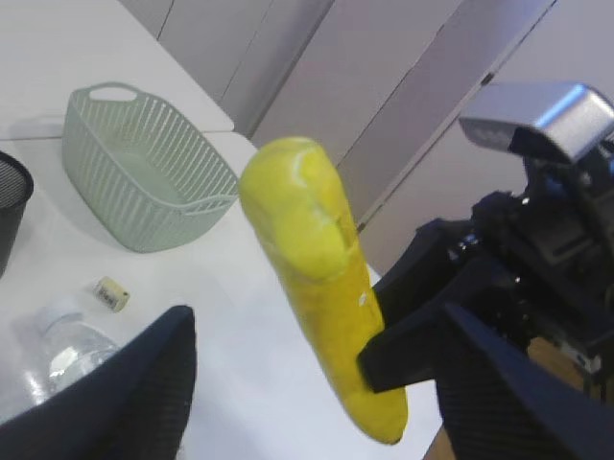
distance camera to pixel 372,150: 1.971 m
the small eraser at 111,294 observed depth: 0.473 m
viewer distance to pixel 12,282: 0.444 m
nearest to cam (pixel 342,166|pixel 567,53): pixel 567,53
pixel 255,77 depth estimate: 1.929 m
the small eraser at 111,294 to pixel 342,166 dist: 1.713 m
